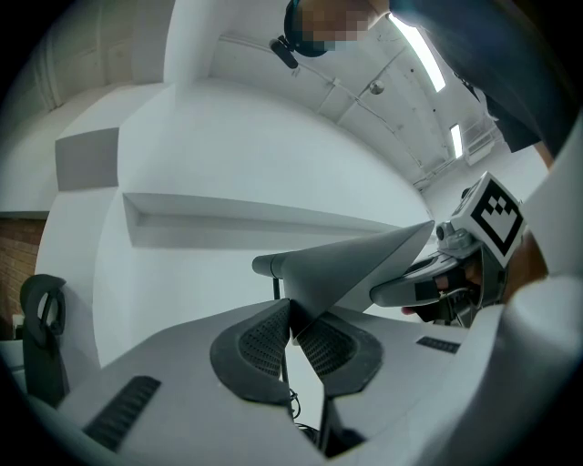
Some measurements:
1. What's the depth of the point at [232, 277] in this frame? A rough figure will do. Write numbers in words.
Fifty-two centimetres.
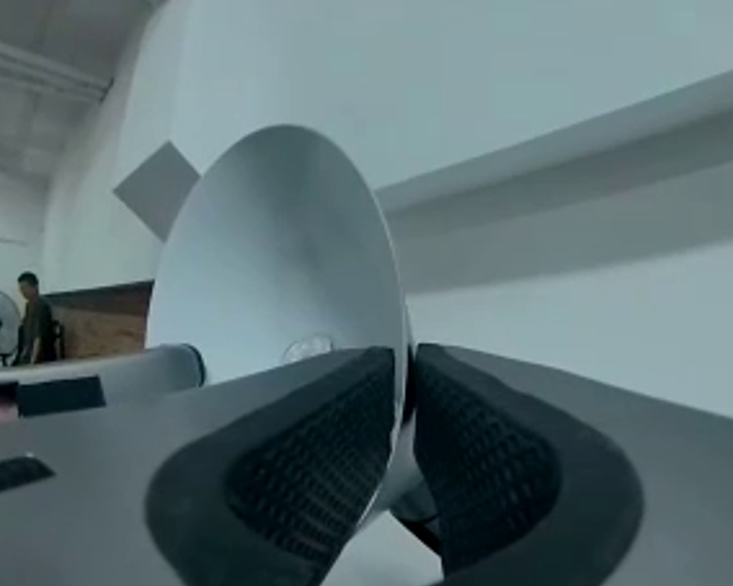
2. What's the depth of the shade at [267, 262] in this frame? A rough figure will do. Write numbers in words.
Seventeen centimetres.
